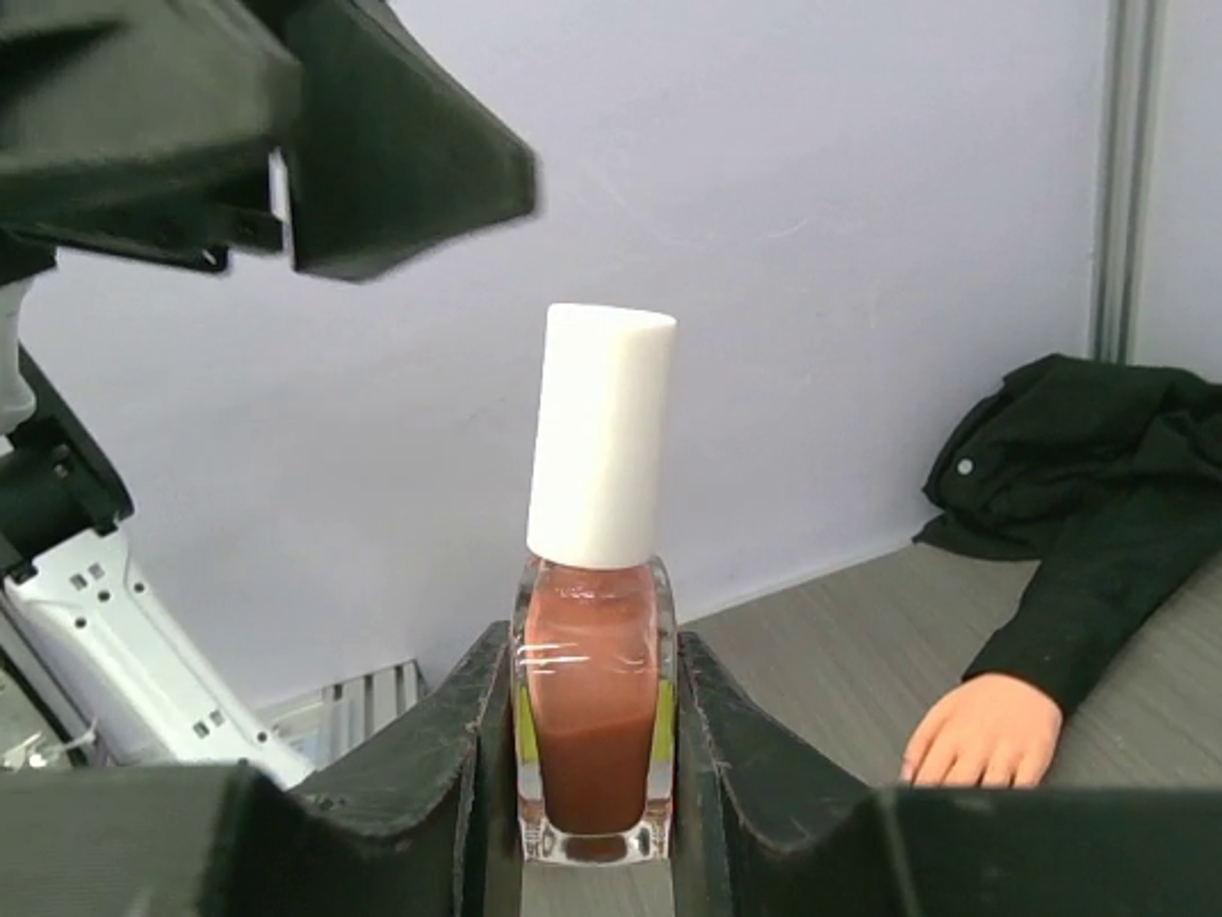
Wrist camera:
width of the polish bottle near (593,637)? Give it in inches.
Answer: 0.8 inches
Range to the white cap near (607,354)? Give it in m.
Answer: 0.101 meters
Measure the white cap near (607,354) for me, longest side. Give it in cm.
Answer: 3.0 centimeters
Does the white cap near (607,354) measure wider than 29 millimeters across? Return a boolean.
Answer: False
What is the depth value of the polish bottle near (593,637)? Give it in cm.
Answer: 10.7 centimeters
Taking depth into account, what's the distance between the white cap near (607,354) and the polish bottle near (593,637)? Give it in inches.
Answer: 1.3 inches
